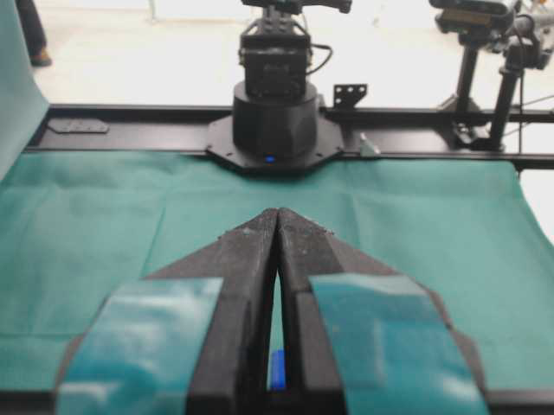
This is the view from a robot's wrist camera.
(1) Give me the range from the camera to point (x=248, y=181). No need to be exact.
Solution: 0.73 m
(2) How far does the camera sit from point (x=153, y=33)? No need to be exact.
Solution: 4.04 m
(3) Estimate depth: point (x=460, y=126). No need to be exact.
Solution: 0.89 m
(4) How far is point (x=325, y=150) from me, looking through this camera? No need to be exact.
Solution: 0.77 m
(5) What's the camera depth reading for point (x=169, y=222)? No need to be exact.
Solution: 0.65 m
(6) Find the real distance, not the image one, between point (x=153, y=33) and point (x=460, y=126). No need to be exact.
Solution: 3.54 m
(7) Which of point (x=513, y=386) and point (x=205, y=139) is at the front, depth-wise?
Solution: point (x=513, y=386)
